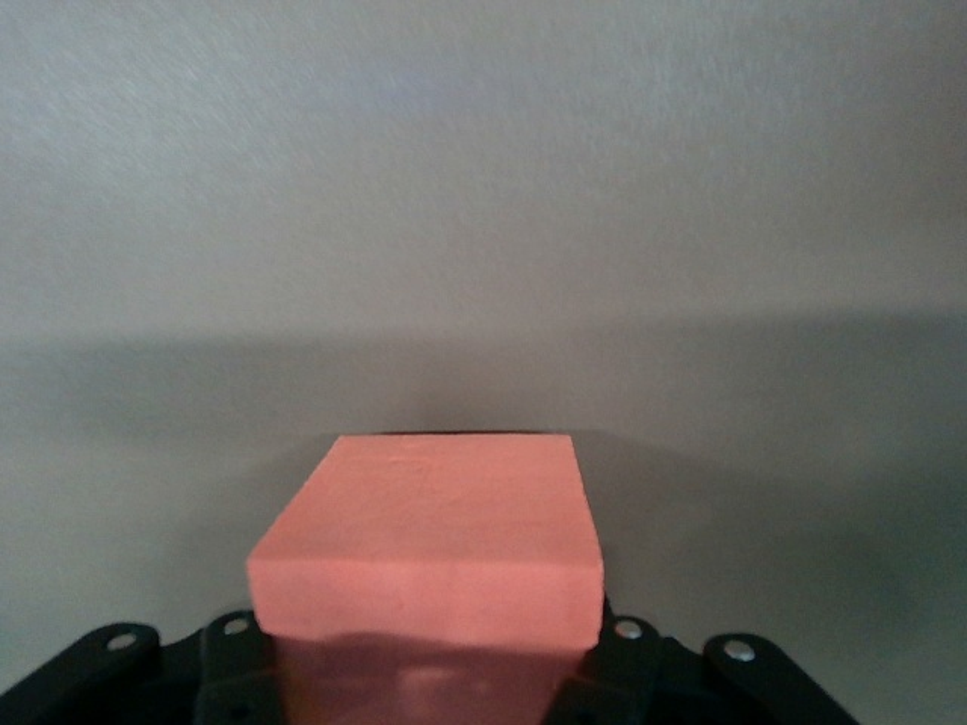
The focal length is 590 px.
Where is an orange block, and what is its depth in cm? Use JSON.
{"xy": [444, 539], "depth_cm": 11.1}
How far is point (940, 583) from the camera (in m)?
0.170
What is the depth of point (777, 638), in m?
0.177
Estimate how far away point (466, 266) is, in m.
0.154
